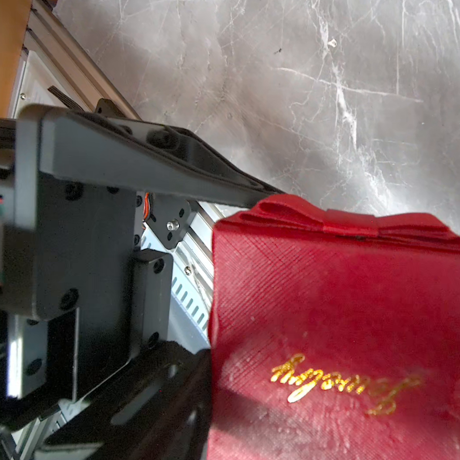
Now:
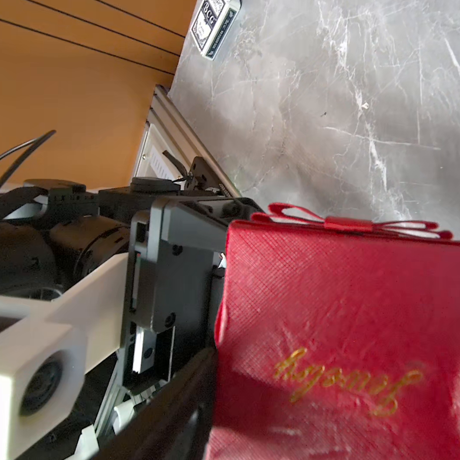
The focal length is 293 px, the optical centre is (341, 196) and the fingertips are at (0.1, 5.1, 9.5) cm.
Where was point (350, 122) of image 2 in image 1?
[313, 63]
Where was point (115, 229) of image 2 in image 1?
out of view
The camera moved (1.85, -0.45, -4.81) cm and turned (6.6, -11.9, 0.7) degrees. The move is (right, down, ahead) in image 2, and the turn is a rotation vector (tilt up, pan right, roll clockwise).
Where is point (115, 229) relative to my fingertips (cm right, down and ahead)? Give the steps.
Match in image 1: out of view, so can't triangulate
Depth ≈ 21.4 cm
Right of the camera = (x − centre x) × depth / focal length = (115 − 341) × 21.4 / 293 = -16.5 cm
Down from the camera = (y − centre y) × depth / focal length = (229 − 196) × 21.4 / 293 = 2.4 cm
Offset = (right, down, depth) − fingertips = (-16.5, 2.4, 21.4) − (0.1, 5.1, 9.5) = (-16.6, -2.7, 11.9) cm
If I closed now, would that point be between the fingertips? no
